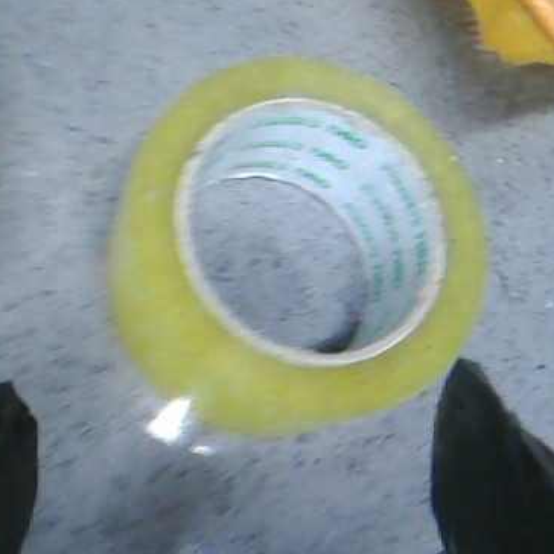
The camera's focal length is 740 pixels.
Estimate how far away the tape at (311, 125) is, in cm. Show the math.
Real span ≈ 10.7 cm
Edges: (240, 64), (340, 418)
Span in pixels = √((340 − 240)² + (418 − 64)²) = 368 px
Distance = focal length × real span / span in pixels = 740 × 10.7 / 368 = 21.5 cm
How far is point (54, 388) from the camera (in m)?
0.226
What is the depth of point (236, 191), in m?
0.265
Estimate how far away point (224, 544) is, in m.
0.225
